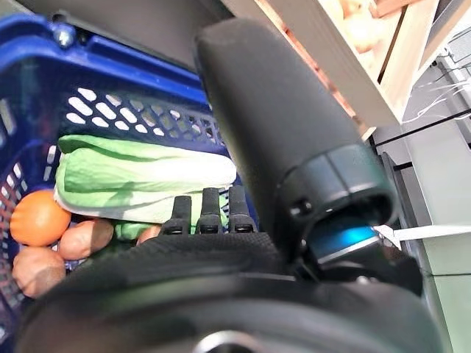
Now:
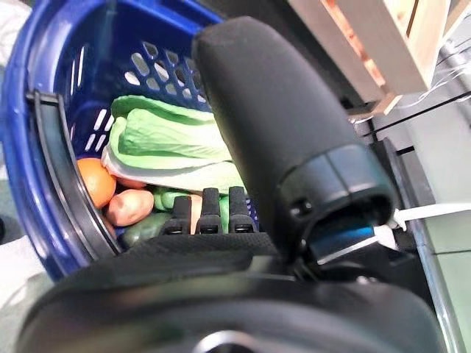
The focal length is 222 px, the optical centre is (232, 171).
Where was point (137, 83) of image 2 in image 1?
[82, 122]
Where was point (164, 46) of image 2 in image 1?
[101, 91]
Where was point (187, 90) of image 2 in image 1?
[140, 125]
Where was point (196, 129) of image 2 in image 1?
[148, 166]
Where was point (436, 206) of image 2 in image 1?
[433, 227]
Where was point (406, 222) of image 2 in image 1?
[401, 242]
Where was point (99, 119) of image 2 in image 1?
[51, 153]
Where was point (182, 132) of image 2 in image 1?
[131, 170]
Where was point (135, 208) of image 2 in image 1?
[88, 243]
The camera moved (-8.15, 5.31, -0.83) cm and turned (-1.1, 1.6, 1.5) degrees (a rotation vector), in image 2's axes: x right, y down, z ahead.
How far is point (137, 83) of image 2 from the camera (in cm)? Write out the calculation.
In image 1: (82, 122)
Lens distortion: small
Without the rotation = (82, 122) rotated by (1.1, -1.6, -1.5) degrees = (71, 121)
Shift in x = 71 - 137 = -66 px
Pixels from centre = 71 - 232 = -161 px
Depth = (focal length * move right - pixels from centre * move ahead) / shift = (222 * (-8.15) - (-161) * (-0.83)) / (-66) = (-1809.3 - 133.63) / (-66) = -1942.93 / (-66) = 29.4 cm
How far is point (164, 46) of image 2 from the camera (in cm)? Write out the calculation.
In image 1: (101, 91)
Lens distortion: small
Without the rotation = (101, 91) rotated by (1.1, -1.6, -1.5) degrees = (89, 88)
Shift in x = 89 - 164 = -75 px
Pixels from centre = 89 - 232 = -143 px
Depth = (focal length * move right - pixels from centre * move ahead) / shift = (222 * (-8.15) - (-143) * (-0.83)) / (-75) = (-1809.3 - 118.69) / (-75) = -1927.99 / (-75) = 25.7 cm
